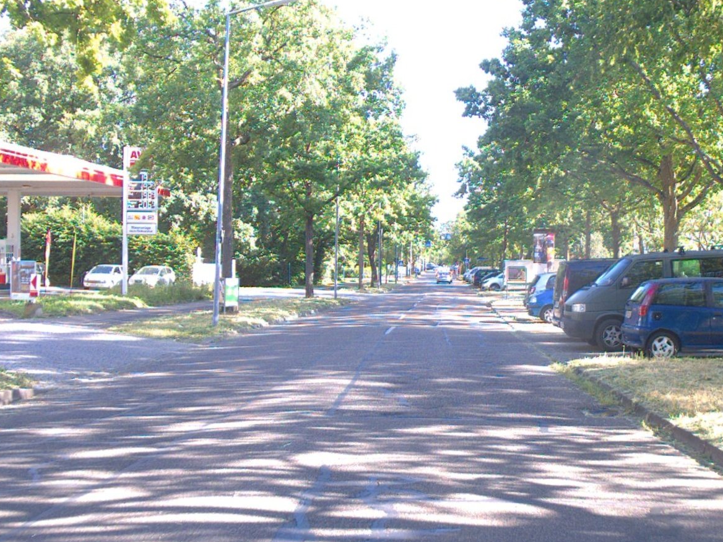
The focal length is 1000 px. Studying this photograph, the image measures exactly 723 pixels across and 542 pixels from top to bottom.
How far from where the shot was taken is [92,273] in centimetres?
6245

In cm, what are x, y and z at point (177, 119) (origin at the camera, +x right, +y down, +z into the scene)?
(-559, -442, 3112)

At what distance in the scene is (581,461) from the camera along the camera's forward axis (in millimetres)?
8310

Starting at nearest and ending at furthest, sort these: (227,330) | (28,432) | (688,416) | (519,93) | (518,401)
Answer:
(688,416) → (28,432) → (518,401) → (227,330) → (519,93)

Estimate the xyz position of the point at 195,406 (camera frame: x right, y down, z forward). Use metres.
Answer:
(-2.05, 1.61, 12.67)

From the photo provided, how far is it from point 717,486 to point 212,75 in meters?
25.0

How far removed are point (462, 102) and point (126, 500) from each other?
1364 inches

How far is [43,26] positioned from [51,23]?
0.68 feet

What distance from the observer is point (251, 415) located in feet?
37.1

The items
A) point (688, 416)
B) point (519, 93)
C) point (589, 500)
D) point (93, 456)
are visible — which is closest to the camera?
point (589, 500)

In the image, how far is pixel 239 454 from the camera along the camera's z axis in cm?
868

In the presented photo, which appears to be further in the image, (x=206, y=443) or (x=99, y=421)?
(x=99, y=421)

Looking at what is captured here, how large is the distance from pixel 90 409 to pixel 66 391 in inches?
113

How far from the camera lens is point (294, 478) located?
24.7ft

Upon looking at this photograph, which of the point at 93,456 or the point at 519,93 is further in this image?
the point at 519,93

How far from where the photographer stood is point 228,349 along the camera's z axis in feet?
75.3

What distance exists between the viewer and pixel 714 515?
6.51 meters

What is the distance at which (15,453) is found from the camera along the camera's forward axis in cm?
970

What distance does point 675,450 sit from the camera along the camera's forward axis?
8914mm

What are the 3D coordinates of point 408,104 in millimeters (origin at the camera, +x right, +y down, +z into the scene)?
(2433, -8165, 51322)

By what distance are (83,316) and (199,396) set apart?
2139 cm

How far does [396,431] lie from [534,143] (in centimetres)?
3580

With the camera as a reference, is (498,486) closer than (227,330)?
Yes
